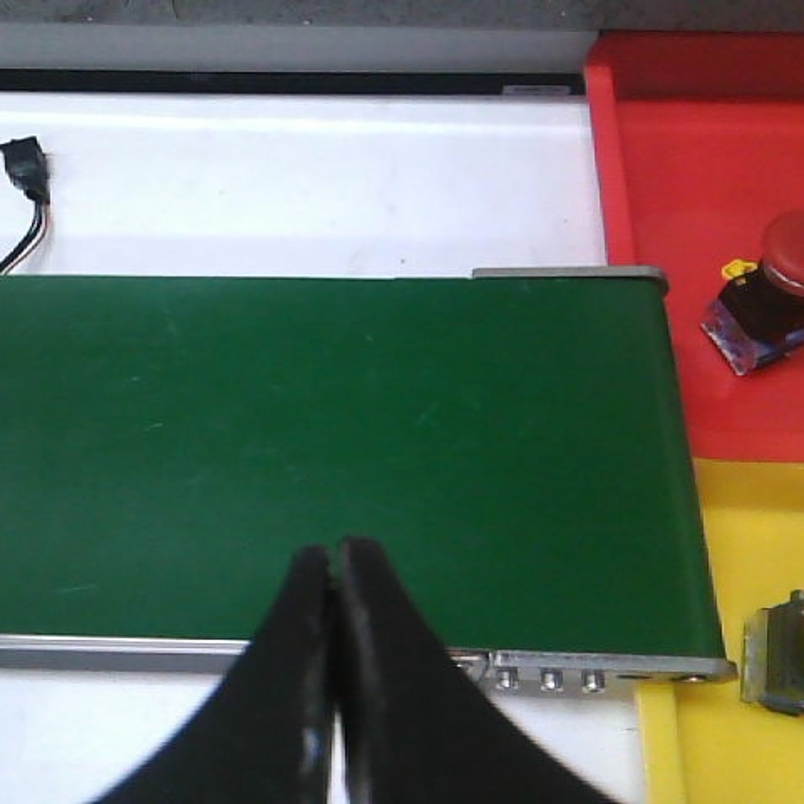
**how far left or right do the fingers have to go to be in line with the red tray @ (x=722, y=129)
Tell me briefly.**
Estimate: 21.0 centimetres right.

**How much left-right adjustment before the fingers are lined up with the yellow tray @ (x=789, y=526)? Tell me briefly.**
19.1 centimetres right, roughly.

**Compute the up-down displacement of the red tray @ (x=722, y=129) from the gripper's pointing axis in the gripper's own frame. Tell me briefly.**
Jog 4.0 centimetres up.

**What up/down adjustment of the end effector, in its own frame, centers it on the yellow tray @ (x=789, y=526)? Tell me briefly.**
Move the gripper 11.1 centimetres down.

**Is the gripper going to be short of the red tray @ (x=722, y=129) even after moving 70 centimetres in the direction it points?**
nope

